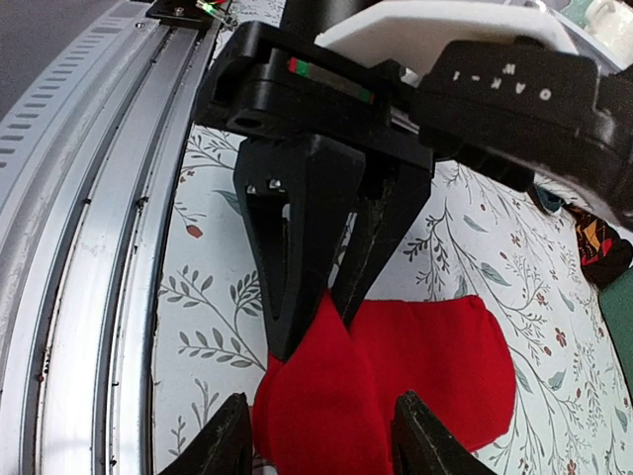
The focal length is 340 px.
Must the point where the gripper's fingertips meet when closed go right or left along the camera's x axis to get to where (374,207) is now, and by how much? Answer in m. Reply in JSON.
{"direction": "right", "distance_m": 0.018}

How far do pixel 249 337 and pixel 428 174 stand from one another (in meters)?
0.10

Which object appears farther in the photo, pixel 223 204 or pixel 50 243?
pixel 223 204

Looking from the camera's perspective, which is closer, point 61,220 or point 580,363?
point 61,220

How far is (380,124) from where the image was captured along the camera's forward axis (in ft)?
0.33

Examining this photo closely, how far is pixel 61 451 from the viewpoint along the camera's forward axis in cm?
7.8

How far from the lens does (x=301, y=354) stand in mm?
107

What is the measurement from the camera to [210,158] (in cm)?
18.5

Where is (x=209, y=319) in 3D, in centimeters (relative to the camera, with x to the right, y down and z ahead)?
(-4.5, 3.5, 13.2)

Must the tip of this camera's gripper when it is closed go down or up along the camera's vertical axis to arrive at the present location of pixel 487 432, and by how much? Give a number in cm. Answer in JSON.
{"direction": "down", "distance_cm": 4.5}

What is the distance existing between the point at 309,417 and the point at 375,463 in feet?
0.09

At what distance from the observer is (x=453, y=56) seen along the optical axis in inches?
2.27

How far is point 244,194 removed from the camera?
0.424 ft

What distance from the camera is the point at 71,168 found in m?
0.14

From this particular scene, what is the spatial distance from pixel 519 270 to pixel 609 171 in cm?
23.8

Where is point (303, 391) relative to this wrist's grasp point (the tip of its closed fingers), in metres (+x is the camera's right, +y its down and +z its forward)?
(-0.006, -0.003, 0.006)

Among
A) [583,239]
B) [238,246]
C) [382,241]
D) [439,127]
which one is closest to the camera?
[439,127]

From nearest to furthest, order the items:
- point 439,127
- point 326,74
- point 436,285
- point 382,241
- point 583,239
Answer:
point 439,127
point 326,74
point 382,241
point 436,285
point 583,239

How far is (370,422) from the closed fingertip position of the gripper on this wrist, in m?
0.02

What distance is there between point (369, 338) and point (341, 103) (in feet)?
0.34

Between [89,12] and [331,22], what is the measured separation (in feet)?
1.04

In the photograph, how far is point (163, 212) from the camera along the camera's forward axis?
15.4 cm

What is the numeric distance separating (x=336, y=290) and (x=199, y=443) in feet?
0.24

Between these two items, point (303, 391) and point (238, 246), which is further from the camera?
point (238, 246)

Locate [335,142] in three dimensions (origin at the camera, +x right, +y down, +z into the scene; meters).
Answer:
(0.005, -0.025, 0.090)

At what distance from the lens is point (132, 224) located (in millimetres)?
144

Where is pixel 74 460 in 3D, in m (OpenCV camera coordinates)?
(-0.086, 0.079, 0.078)
